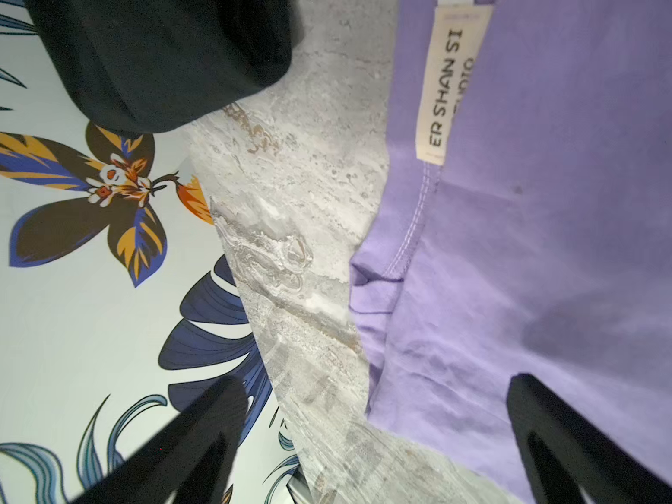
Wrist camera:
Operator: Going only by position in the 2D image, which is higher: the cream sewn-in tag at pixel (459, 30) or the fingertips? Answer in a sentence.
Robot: The cream sewn-in tag at pixel (459, 30) is higher in the 2D image.
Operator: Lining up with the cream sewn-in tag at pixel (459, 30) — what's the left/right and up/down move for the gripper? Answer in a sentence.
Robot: The gripper is lined up with the cream sewn-in tag at pixel (459, 30) once it moves 23 millimeters right and 98 millimeters up.
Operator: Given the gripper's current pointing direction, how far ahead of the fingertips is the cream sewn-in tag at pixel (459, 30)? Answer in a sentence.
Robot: The fingertips would draw level with the cream sewn-in tag at pixel (459, 30) after a forward move of 34 millimeters.
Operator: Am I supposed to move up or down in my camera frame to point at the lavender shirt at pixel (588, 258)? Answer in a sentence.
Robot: In the camera picture, the jaws need to travel toward the lavender shirt by going up.
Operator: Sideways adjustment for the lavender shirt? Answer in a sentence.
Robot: For the fingers to line up with the lavender shirt, the hand should shift 62 millimeters right.
